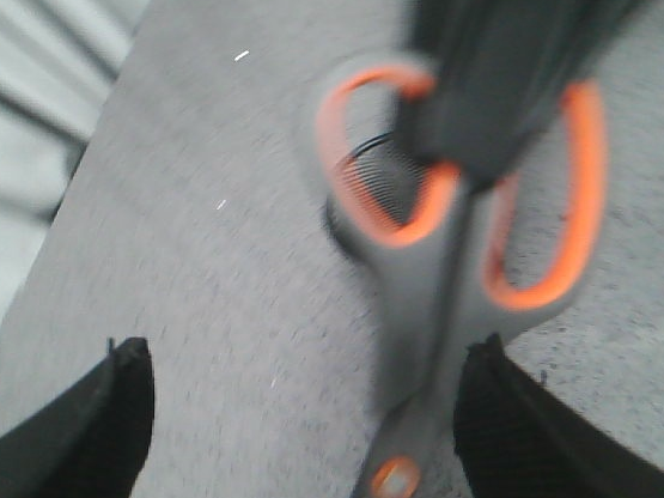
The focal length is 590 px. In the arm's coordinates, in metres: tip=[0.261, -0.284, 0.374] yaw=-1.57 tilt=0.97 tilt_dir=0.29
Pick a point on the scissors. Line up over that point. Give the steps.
Scissors: at (433, 259)
Where the gripper would land: (371, 434)
Error right in the picture ≈ 0.024 m
Error up in the picture ≈ 0.038 m
Picture right, in the arm's axes = (cos(yaw), sin(yaw)) = (cos(-1.57), sin(-1.57)) = (0.001, -1.000)
Picture up, in the arm's axes = (-sin(yaw), cos(yaw)) = (1.000, 0.001)
Move = error right × picture right + error up × picture up = 0.024 × (0.001, -1.000) + 0.038 × (1.000, 0.001) = (0.038, -0.024) m
Goal = tip + move = (0.261, -0.284) + (0.038, -0.024) = (0.299, -0.308) m
Length of the move = √(0.038² + (-0.024)²) = 0.045 m
Lined up already (within 0.02 m)? 0.045 ≥ 0.02, so no
